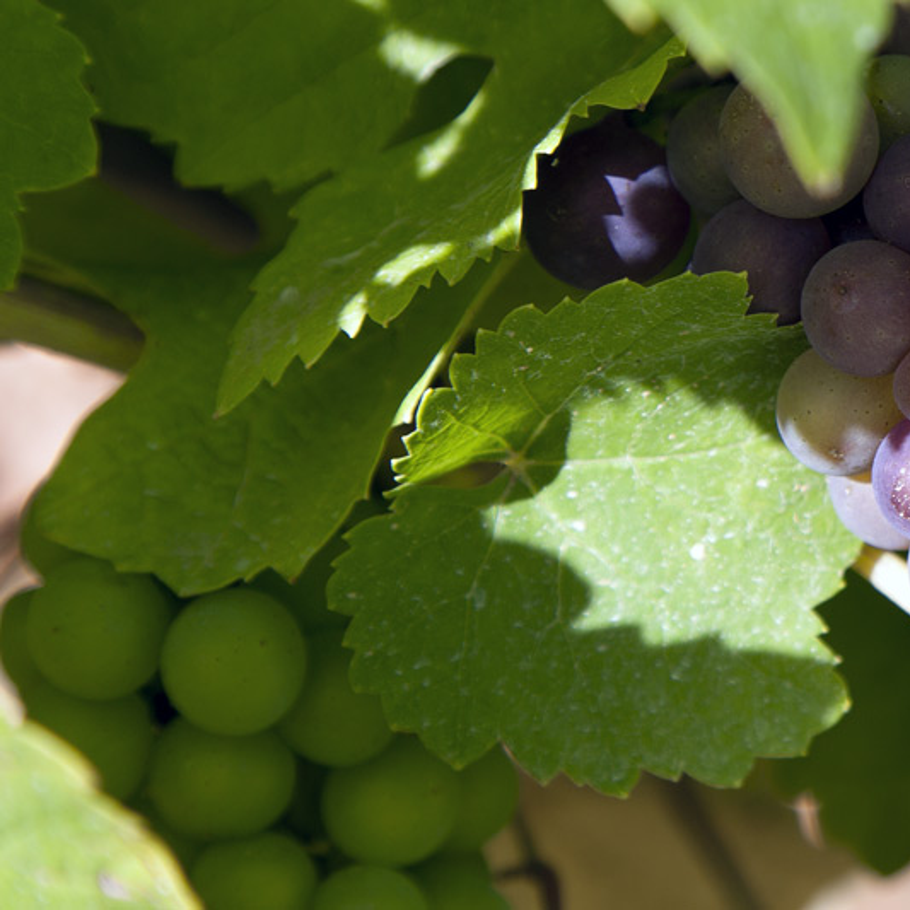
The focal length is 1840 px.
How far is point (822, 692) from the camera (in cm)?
19.1
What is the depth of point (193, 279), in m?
0.212
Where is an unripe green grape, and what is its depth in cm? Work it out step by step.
Pixel: (98, 629)
Edges: (28, 627), (163, 630)
Size in pixels = sqrt((163 - 28)**2 + (630 - 627)**2) = 135 px
Actual size ~ 1.4 cm
Distance from the camera = focal length * actual size / size in pixels = 1840 * 1.4 / 135 = 19.1 cm
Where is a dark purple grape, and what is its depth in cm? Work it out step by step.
Pixel: (605, 209)
Edges: (565, 280), (644, 137)
Size in pixels = sqrt((644 - 565)**2 + (280 - 137)**2) = 163 px
Actual size ~ 1.6 cm
Distance from the camera = focal length * actual size / size in pixels = 1840 * 1.6 / 163 = 18.1 cm
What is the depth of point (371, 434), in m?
0.193
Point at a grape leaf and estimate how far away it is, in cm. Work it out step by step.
Pixel: (605, 547)
Edges: (466, 762), (743, 280)
Size in pixels = sqrt((743 - 466)**2 + (762 - 280)**2) = 556 px
Actual size ~ 5.7 cm
Distance from the camera = focal length * actual size / size in pixels = 1840 * 5.7 / 556 = 18.9 cm
